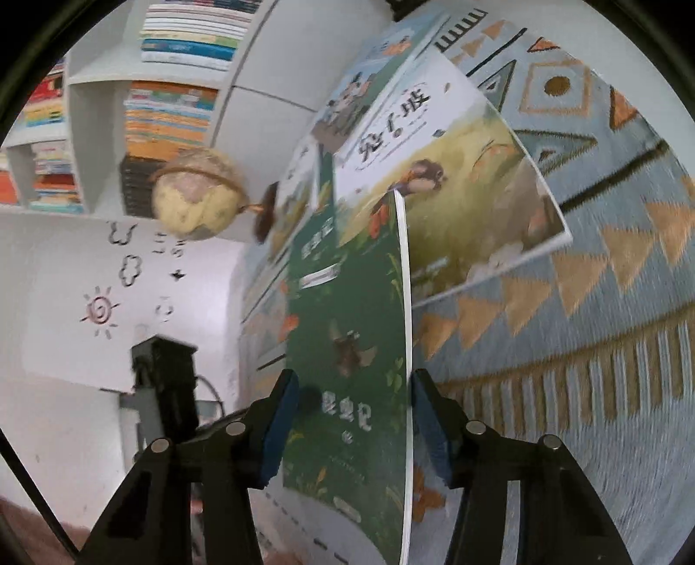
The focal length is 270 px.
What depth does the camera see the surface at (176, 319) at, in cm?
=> 156 centimetres
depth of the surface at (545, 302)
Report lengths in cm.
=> 9 centimetres
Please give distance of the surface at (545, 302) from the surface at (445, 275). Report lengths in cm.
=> 6 centimetres
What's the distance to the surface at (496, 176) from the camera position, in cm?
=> 11 centimetres
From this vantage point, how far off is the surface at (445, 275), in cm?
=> 13 centimetres
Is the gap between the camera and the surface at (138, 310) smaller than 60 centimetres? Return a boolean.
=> false
